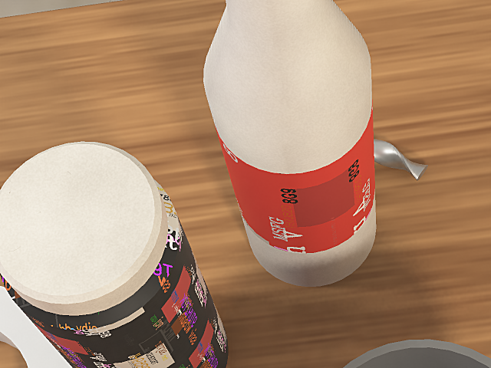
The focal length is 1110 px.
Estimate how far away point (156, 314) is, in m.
0.378
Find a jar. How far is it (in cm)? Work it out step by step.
Pixel: (105, 263)
Edge pixels: (19, 307), (186, 237)
Size in pixels = sqrt((186 - 19)**2 + (307 - 237)**2) = 181 px
True size ~ 6.1 cm
Distance = focal length * true size / size in pixels = 1110 * 6.1 / 181 = 37.4 cm
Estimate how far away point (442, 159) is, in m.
0.524
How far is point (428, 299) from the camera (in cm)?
49.4
